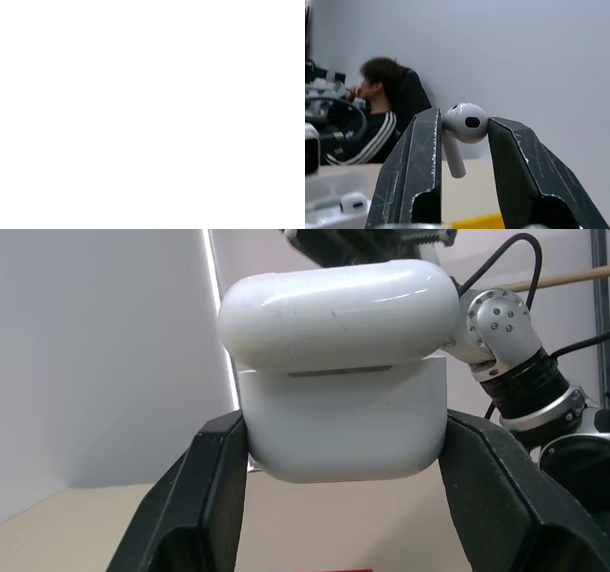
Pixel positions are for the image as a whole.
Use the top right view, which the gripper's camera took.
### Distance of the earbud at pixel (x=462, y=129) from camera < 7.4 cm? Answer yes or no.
no

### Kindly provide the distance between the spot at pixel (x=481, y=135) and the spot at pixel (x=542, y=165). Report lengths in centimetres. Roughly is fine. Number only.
4

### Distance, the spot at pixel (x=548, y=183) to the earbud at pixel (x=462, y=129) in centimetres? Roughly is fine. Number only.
4

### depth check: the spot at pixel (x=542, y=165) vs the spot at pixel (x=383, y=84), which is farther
spot at pixel (x=383, y=84)

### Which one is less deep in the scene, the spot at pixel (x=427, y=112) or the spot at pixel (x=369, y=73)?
spot at pixel (x=427, y=112)

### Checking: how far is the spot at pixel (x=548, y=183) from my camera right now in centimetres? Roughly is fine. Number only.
6

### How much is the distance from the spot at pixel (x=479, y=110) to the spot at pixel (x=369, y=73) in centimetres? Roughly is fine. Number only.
121

